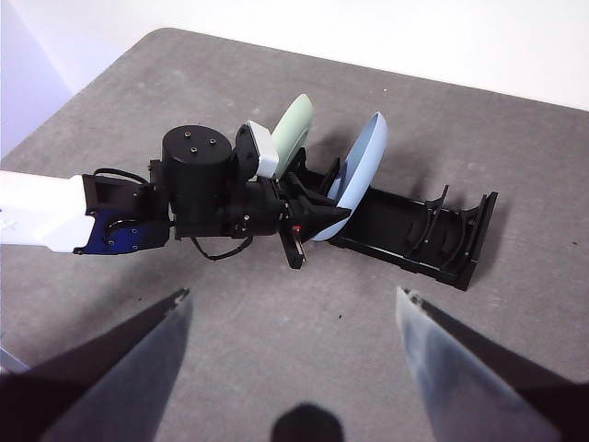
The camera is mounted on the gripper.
Operator: Tell which is farther away: the surface at (63, 308) or the surface at (151, 364).
Robot: The surface at (63, 308) sits farther back.
Operator: Tell which is farther away: the surface at (274, 89) or the surface at (240, 252).
Robot: The surface at (274, 89) sits farther back.
Operator: Tell which is farther away: the surface at (537, 381) or the surface at (93, 316).
Robot: The surface at (93, 316) sits farther back.
Operator: dist the surface at (240, 252) to the surface at (63, 308)? Give it in centimeters.
Robot: Approximately 27.8 cm.
Operator: Based on this photo, what's the distance between the surface at (93, 316) and the surface at (537, 381)? Give it in centimeters.
Robot: Approximately 65.1 cm.
